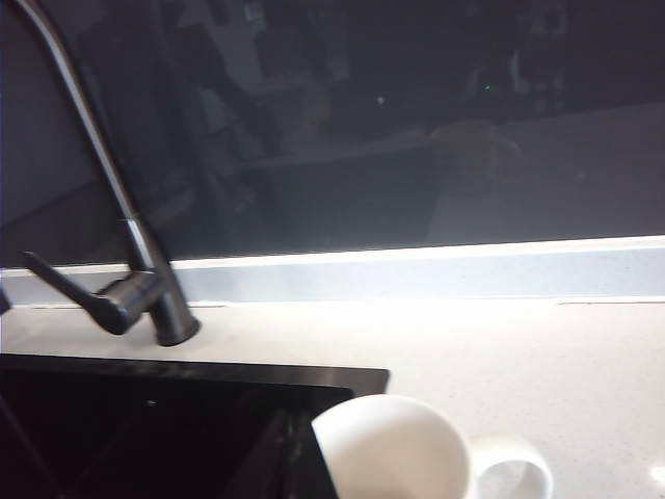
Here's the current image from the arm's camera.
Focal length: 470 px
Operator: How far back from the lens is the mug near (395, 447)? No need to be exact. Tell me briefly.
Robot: In this image, the depth of the mug near (395, 447) is roughly 24 cm.
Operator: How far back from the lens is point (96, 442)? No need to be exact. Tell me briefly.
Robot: In this image, the depth of point (96, 442) is roughly 44 cm.
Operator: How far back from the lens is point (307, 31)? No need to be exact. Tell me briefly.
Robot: In this image, the depth of point (307, 31) is roughly 40 cm.
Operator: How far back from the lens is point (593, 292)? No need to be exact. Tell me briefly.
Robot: In this image, the depth of point (593, 292) is roughly 41 cm.
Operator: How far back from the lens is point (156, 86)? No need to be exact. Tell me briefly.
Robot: In this image, the depth of point (156, 86) is roughly 47 cm.
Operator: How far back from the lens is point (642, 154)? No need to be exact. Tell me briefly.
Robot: In this image, the depth of point (642, 154) is roughly 37 cm.
